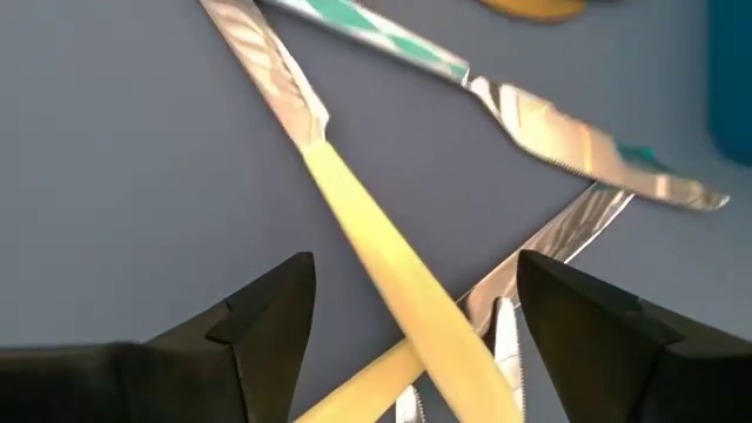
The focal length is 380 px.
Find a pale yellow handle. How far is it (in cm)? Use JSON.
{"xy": [465, 375], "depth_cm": 11.5}
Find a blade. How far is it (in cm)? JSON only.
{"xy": [270, 65], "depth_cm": 13.2}
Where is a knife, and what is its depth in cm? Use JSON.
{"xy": [565, 141], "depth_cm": 14.2}
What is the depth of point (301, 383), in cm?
12.5
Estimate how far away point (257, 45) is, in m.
0.132
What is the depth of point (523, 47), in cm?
14.5
